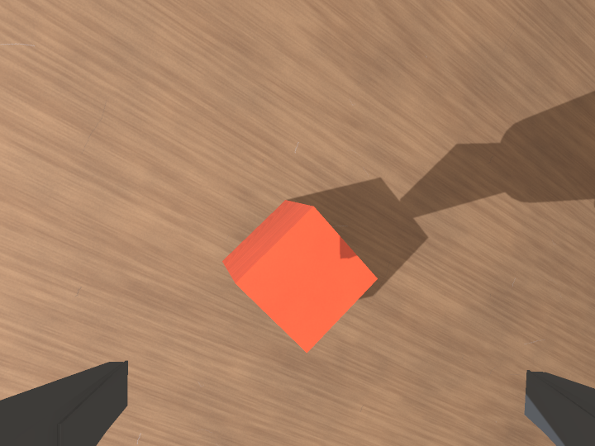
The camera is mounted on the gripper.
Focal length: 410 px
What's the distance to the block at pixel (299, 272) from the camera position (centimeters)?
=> 19.5 cm
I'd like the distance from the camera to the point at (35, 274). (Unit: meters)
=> 0.207 m
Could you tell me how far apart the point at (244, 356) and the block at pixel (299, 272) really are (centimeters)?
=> 8.1 cm
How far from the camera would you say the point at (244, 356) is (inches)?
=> 9.6 in
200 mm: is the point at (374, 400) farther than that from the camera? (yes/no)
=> yes
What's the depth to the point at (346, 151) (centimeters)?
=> 24.8 cm
